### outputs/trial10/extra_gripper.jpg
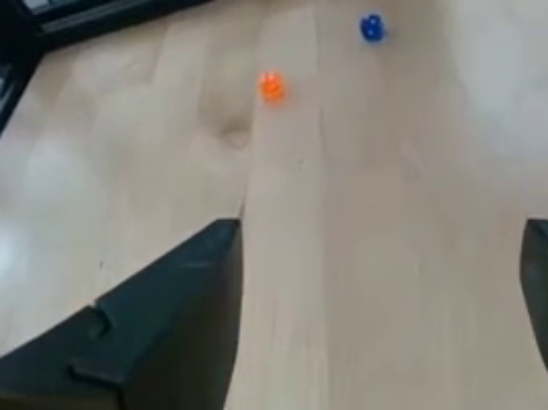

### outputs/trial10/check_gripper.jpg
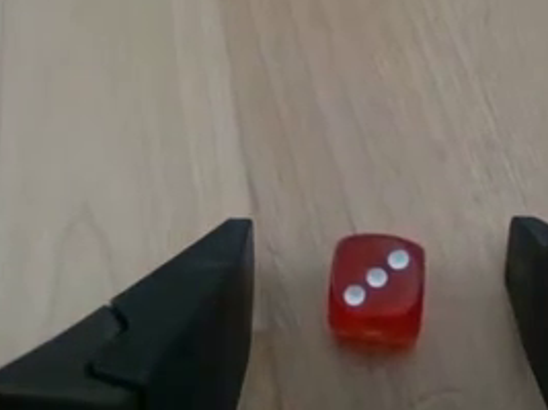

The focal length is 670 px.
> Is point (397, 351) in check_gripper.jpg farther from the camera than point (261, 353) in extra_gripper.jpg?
no
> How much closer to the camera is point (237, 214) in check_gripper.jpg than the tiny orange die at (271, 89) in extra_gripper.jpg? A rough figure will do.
34cm
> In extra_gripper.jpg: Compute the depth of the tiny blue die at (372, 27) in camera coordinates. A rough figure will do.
46cm
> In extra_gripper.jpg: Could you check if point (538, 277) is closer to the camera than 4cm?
no
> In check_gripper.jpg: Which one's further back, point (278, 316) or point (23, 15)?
point (23, 15)
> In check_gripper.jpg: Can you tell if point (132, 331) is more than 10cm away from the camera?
no
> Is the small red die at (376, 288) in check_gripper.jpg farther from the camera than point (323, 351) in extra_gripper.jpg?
no
